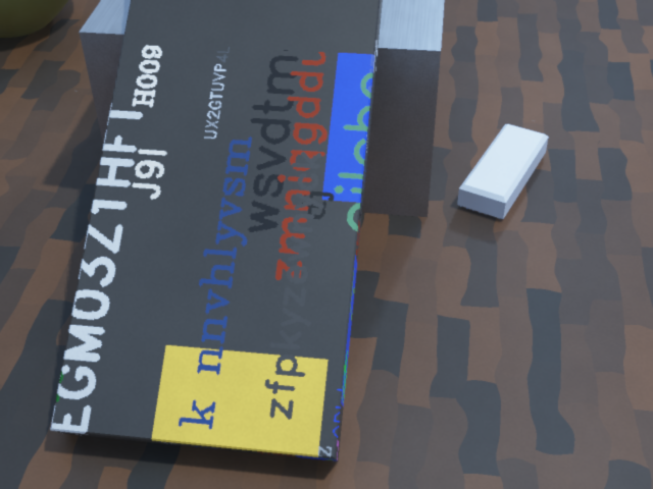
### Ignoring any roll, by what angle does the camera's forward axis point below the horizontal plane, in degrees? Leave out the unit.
41

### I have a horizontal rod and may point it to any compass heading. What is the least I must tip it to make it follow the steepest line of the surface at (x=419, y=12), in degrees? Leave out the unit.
0

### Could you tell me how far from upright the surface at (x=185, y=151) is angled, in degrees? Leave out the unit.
58

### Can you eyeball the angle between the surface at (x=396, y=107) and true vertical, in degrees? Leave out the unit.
0

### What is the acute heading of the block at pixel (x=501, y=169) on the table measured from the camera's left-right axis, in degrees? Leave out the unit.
61

